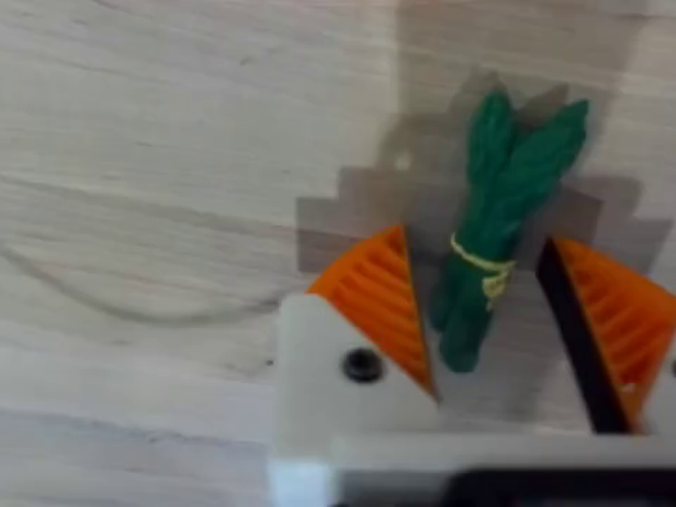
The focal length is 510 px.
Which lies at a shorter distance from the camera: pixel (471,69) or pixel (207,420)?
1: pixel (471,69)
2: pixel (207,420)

1: pixel (471,69)

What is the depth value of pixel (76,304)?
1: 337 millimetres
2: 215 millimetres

2: 215 millimetres

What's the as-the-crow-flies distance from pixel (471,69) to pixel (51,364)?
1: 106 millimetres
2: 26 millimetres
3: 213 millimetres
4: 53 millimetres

3: 213 millimetres

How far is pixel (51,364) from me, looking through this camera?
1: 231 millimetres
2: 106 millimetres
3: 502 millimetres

1: 231 millimetres

